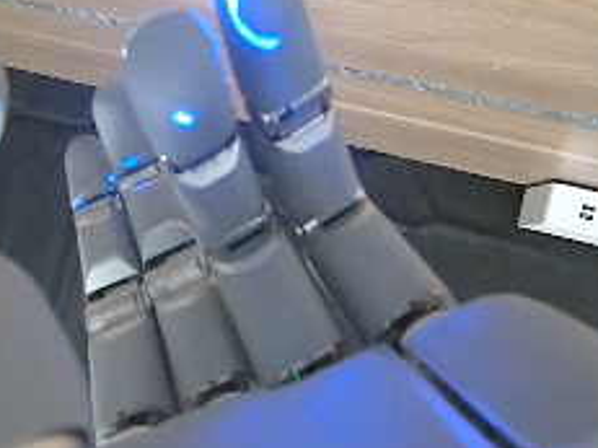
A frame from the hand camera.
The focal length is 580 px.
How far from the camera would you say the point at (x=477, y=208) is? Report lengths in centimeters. around 72.6 centimeters
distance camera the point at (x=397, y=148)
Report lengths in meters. around 0.679 meters
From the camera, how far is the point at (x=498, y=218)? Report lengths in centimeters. around 72.6 centimeters
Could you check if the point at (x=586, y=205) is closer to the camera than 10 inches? no
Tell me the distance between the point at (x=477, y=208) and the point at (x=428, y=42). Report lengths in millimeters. around 377 millimeters
